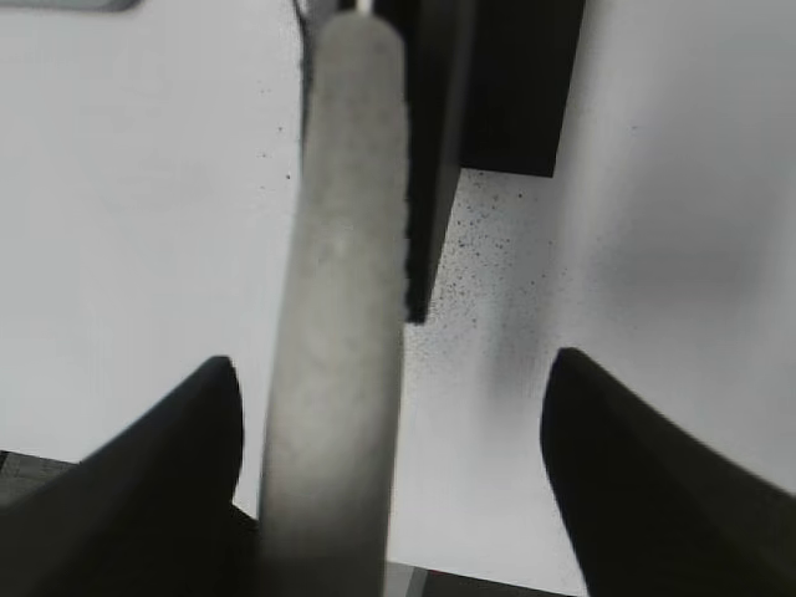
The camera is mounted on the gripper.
The up/down move of the end effector in its own frame that lines it up with the handle at [338, 337] is 0.037 meters up.
The stand at [513, 100] sits 0.111 meters from the gripper's fingertips.
In the left-right direction, the handle at [338, 337] is displaced from the claw by 0.007 meters to the left.
